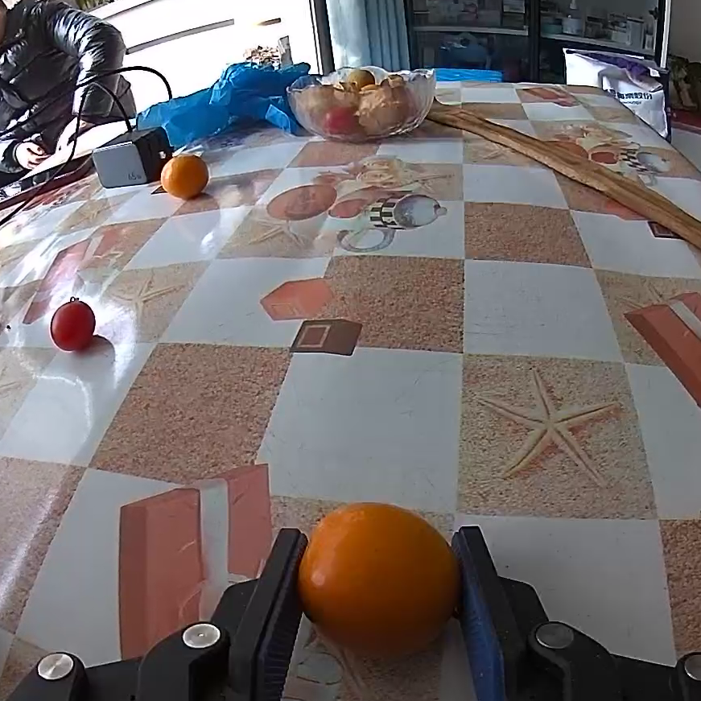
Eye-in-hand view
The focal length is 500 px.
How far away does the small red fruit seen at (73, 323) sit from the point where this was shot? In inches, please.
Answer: Looks like 7.5 in.
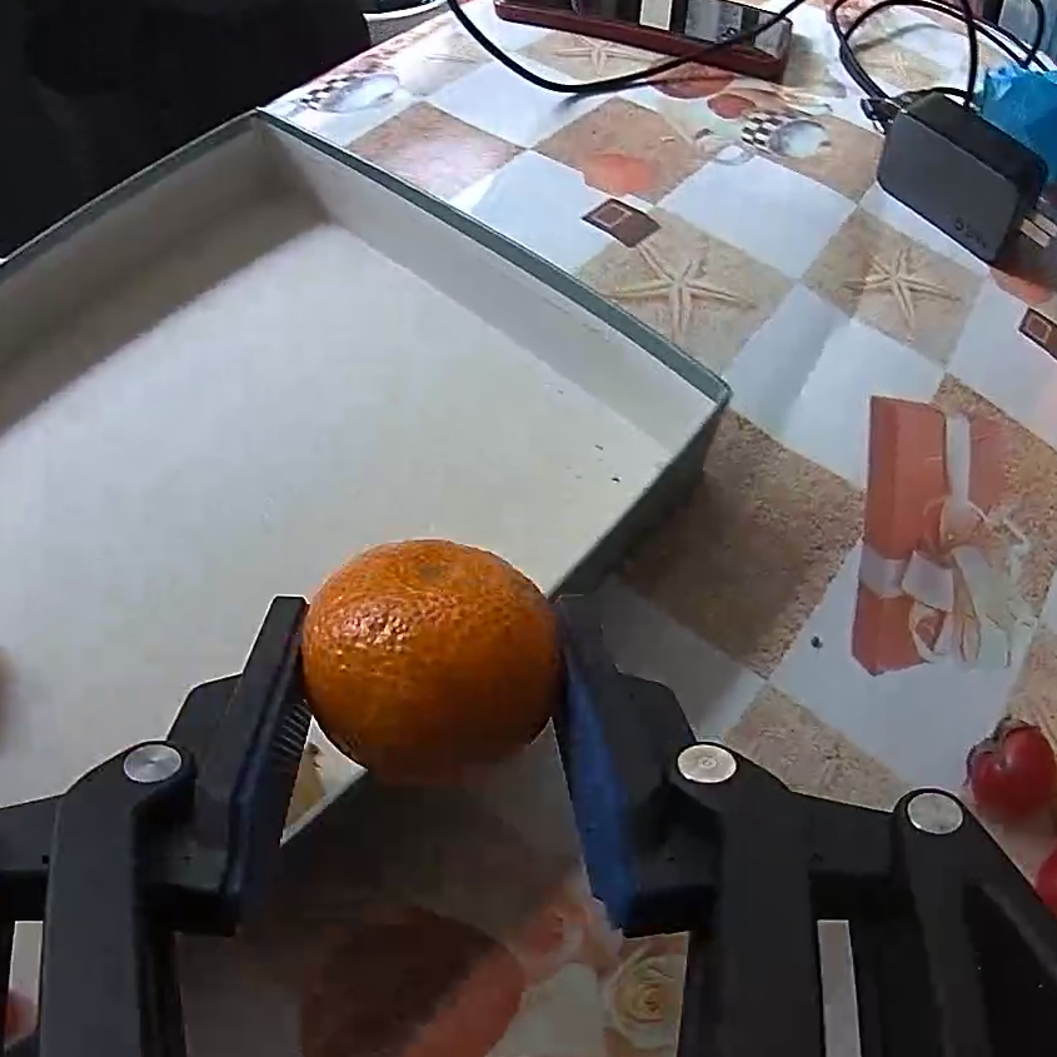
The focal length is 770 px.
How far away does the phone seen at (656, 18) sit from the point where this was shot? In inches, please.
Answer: Looks like 14.1 in.
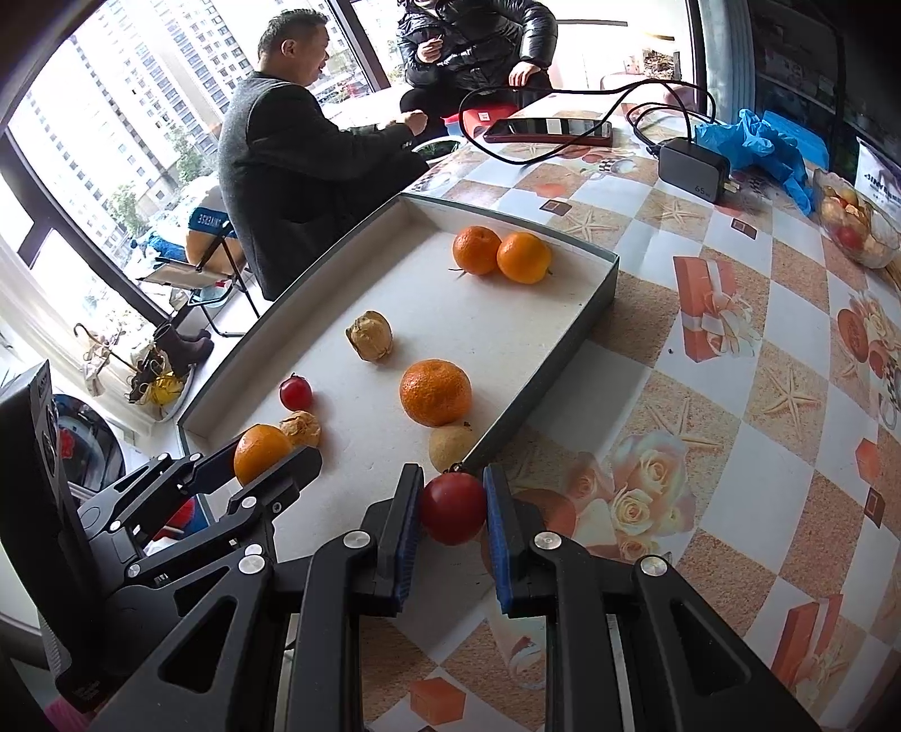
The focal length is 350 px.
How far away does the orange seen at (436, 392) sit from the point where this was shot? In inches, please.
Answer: Looks like 6.7 in.
